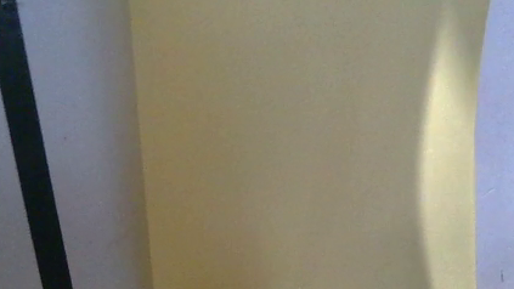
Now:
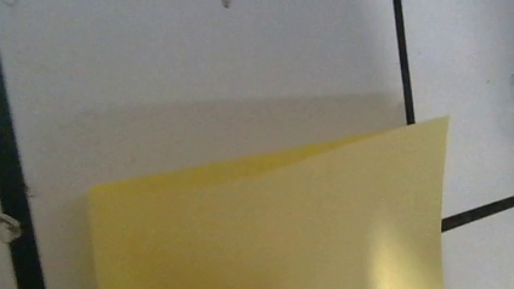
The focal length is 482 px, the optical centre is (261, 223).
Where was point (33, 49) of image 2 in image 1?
out of view
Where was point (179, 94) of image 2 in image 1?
out of view
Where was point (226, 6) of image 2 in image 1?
out of view
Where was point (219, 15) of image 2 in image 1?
out of view
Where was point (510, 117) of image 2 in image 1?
out of view
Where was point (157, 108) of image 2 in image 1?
out of view
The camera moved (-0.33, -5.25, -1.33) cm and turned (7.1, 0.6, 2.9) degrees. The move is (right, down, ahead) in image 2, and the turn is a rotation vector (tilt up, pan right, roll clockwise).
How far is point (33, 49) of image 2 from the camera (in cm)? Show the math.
Match in image 1: out of view, so can't triangulate
Depth by eye ≈ 7.2 cm
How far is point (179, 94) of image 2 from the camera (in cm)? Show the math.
Match in image 1: out of view, so can't triangulate
Depth by eye ≈ 8.8 cm
